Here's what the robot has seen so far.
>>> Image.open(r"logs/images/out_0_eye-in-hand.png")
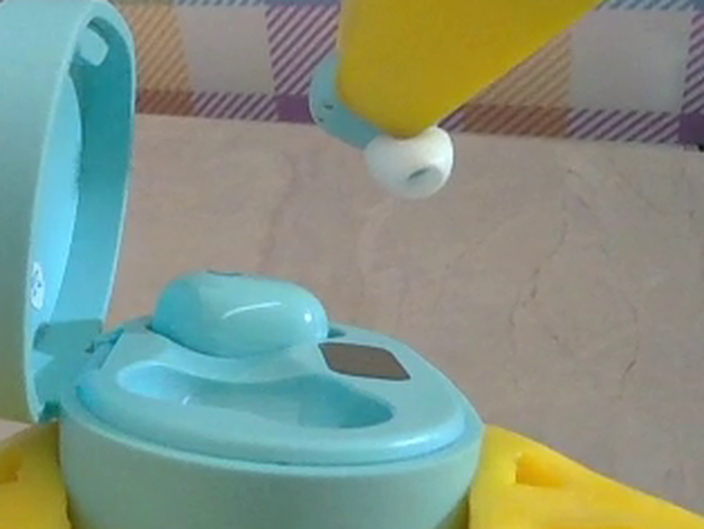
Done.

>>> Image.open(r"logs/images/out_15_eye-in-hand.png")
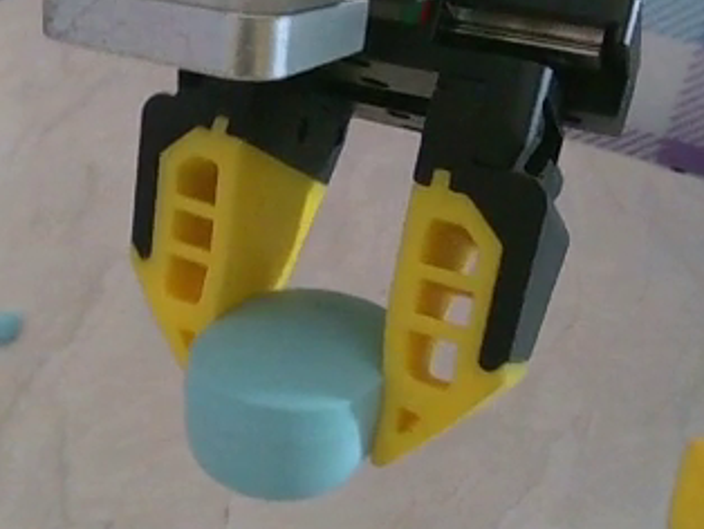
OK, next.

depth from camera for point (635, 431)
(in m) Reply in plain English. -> Approximately 0.496 m.
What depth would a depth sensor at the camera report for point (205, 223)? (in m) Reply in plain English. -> 0.197 m.
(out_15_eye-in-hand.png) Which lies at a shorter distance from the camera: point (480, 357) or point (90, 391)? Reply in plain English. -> Should be point (480, 357).
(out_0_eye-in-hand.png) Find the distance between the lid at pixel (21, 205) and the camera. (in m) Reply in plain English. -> That's 0.062 m.
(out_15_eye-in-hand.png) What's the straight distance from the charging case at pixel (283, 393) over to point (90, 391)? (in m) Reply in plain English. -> 0.316 m
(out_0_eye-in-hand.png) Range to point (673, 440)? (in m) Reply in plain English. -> Depth: 0.454 m.
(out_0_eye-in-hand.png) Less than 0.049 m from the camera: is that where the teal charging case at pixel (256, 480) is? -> no
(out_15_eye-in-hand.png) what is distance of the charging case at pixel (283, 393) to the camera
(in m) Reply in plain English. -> It's about 0.171 m away.
